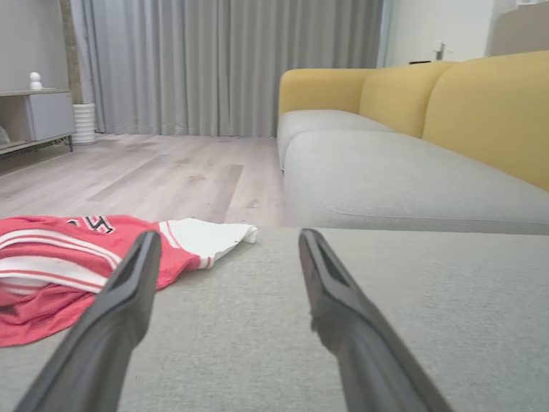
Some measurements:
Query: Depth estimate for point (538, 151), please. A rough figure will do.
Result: approx. 1.0m
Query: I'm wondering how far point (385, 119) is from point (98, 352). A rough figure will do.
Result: approx. 2.3m
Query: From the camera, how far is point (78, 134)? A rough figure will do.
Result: approx. 3.0m
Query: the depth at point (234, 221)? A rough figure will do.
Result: approx. 1.5m
